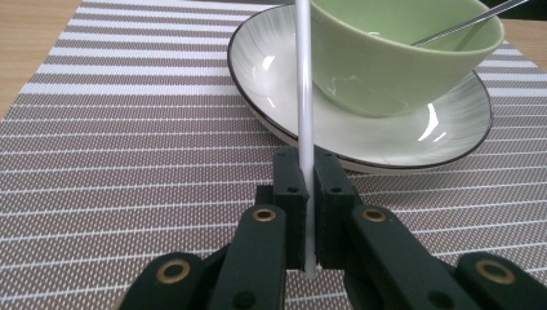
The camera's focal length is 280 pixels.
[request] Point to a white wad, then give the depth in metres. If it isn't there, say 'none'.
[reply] none
